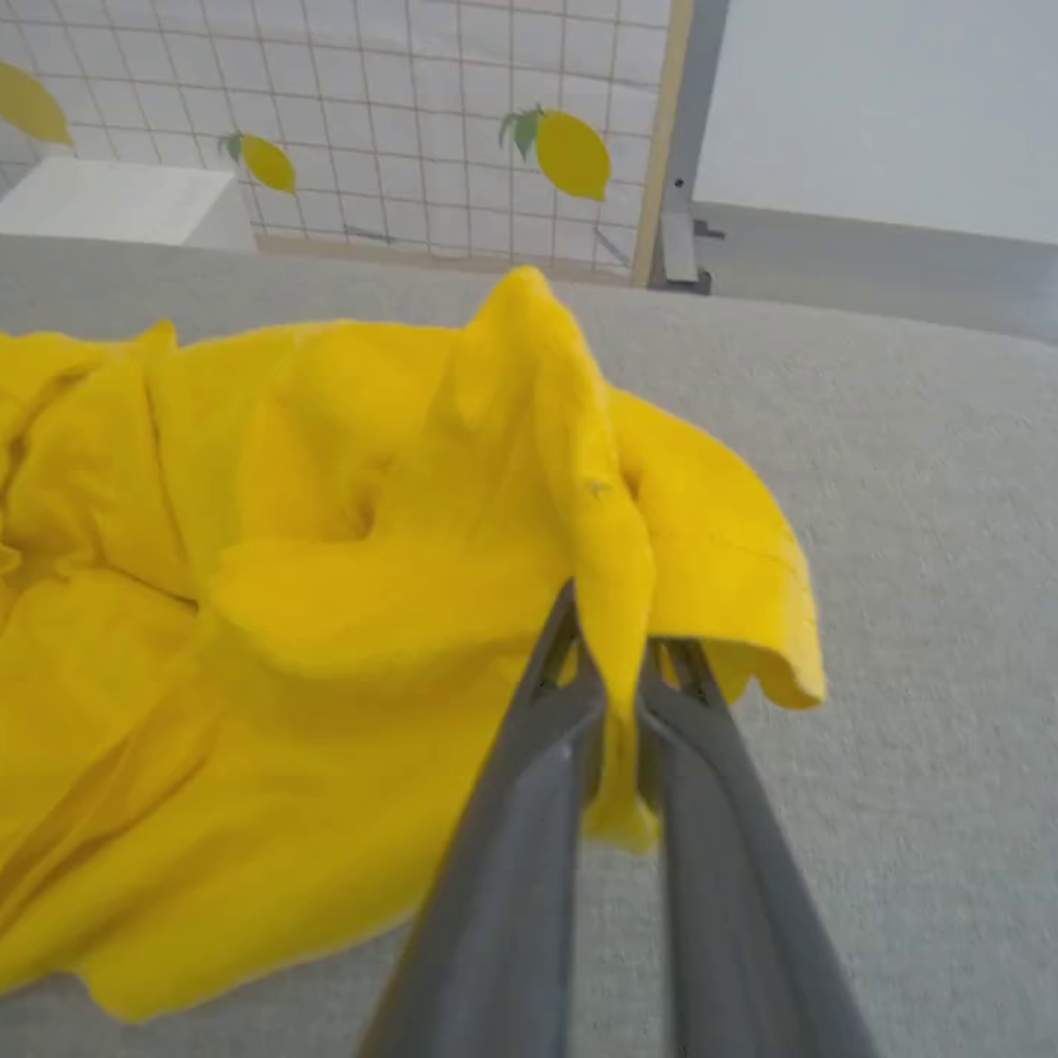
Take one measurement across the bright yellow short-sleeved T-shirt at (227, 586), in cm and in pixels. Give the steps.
Physical size ≈ 16.5 cm
Endpoints: (217, 339), (243, 982)
Apparent size = √((243 - 217)² + (982 - 339)²) = 644 px
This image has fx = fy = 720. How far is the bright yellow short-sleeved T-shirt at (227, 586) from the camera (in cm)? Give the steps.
Depth = focal length × physical size / apparent size = 720 × 16.5 / 644 = 18.4 cm
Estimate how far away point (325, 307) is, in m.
0.319
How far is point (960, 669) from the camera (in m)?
0.242
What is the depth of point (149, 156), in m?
0.766
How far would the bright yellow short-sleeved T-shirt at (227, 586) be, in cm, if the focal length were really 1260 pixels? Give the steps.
Depth = focal length × physical size / apparent size = 1260 × 16.5 / 644 = 32.3 cm
